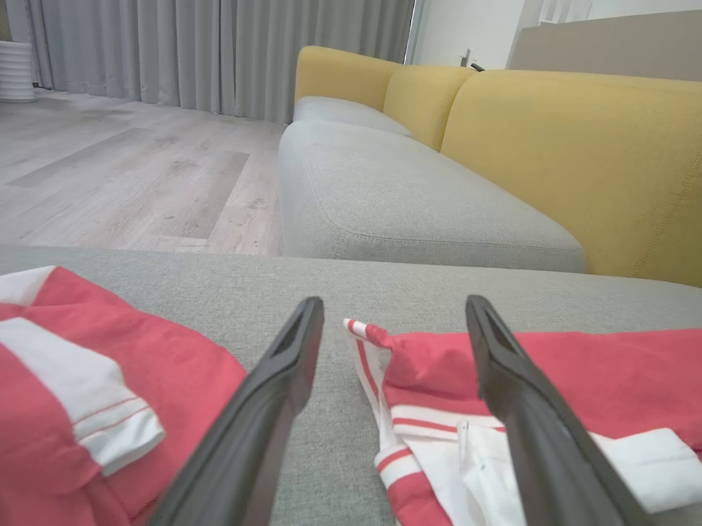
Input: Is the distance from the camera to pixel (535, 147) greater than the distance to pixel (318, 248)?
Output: Yes
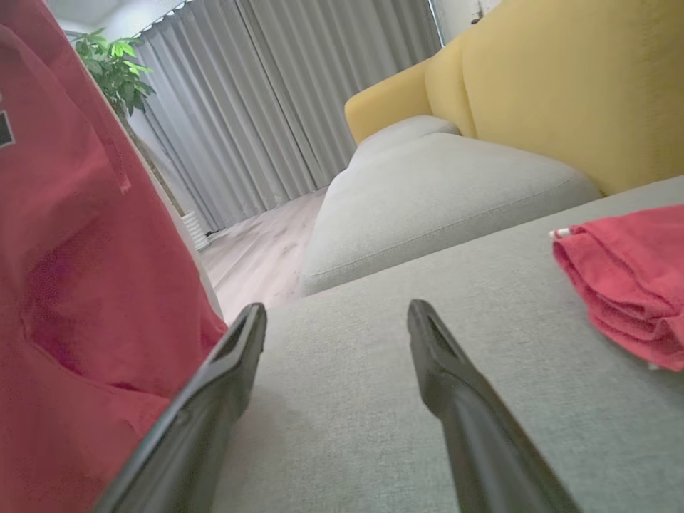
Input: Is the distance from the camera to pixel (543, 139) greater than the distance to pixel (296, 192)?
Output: No
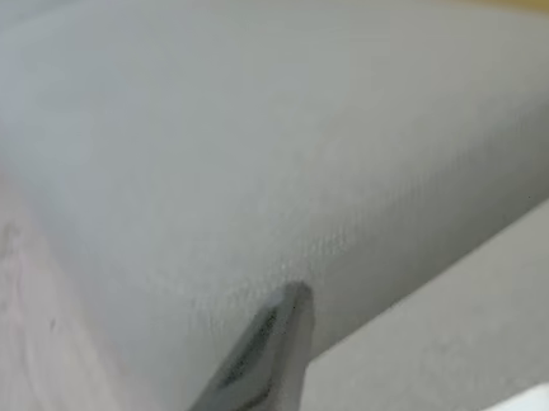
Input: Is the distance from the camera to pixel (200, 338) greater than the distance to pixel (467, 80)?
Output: No
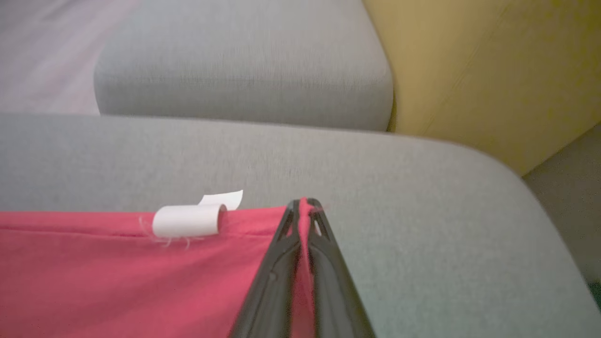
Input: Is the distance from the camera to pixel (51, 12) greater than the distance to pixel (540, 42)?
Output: Yes
